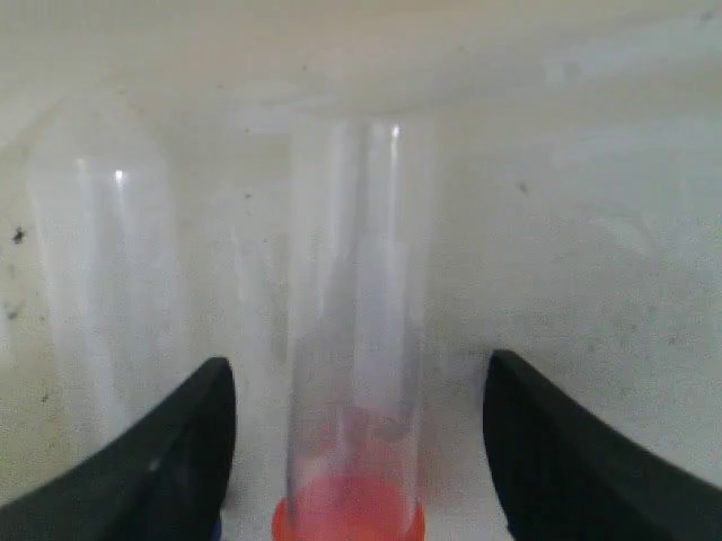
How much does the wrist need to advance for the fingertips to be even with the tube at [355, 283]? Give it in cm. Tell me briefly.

1.0 centimetres ahead.

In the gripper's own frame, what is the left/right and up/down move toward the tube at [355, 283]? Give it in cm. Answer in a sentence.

Move 0.0 centimetres left and 2.2 centimetres up.

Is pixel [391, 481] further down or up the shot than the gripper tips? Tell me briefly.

In the shot, pixel [391, 481] appears further down.

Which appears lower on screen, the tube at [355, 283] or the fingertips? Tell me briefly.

The fingertips are lower in the photo.

